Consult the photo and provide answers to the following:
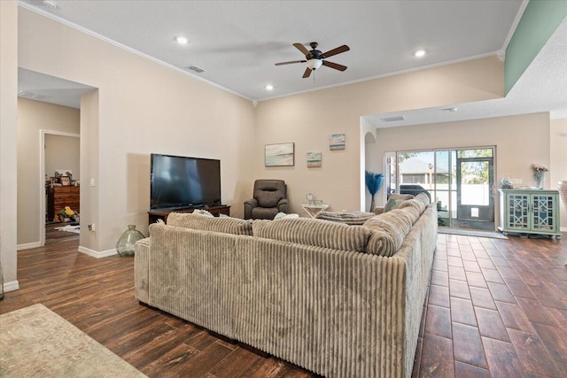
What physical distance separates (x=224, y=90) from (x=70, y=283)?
14.6 feet

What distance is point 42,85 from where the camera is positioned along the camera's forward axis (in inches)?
144

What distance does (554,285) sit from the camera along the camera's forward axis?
9.05 ft

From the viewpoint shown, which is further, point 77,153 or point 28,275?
point 77,153

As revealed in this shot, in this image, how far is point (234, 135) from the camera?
20.0ft

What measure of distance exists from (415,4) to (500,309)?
3288 millimetres

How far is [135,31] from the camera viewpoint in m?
3.64

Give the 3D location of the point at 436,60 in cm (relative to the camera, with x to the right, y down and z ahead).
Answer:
(258, -217, 452)

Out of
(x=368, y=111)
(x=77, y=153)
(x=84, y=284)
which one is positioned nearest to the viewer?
(x=84, y=284)

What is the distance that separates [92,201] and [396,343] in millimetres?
4271

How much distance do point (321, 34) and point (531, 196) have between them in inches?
191

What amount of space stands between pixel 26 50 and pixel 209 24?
212 cm

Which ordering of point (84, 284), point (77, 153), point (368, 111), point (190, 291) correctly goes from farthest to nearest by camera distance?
point (77, 153) → point (368, 111) → point (84, 284) → point (190, 291)

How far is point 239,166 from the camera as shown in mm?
6262

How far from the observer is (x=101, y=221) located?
150 inches

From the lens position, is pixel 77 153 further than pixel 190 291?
Yes

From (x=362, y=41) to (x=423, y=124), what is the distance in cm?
309

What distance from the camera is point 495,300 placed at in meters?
2.44

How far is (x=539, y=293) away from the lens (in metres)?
2.57

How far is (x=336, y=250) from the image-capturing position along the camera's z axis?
1.41 meters

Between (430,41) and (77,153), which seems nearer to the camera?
(430,41)

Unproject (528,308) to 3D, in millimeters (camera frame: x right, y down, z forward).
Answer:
(2083, 1017, 2277)

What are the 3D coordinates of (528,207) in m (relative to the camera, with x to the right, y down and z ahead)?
(4.57, 0.35, 5.00)
